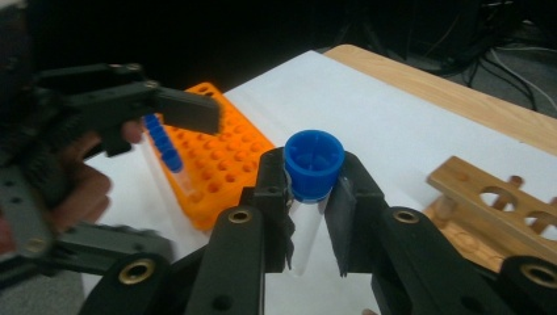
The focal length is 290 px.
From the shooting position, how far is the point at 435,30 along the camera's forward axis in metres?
1.356

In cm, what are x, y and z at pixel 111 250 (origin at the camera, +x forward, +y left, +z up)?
(10.8, 6.3, -3.5)

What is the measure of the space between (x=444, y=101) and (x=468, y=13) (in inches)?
45.49

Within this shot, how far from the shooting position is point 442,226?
26.7 centimetres

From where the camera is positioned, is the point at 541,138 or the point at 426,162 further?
the point at 541,138

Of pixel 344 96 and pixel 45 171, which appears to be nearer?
pixel 45 171

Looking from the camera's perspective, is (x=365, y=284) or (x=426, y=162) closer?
(x=365, y=284)

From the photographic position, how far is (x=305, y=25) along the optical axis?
1426 millimetres

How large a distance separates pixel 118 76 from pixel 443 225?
29.5cm

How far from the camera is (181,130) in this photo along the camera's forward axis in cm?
38.9

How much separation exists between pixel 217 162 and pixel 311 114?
18.3cm

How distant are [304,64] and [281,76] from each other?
0.055m

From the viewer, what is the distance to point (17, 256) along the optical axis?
0.106 m

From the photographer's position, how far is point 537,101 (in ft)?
4.190

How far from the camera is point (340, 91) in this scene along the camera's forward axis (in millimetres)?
481

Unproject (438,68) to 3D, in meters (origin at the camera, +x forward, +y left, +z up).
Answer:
(1.519, -0.857, 0.473)

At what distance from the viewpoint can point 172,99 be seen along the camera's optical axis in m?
0.171

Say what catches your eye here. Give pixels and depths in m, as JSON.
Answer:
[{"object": "blue cap", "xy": [314, 163], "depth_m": 0.075}, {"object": "orange tube rack", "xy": [223, 163], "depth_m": 0.335}]
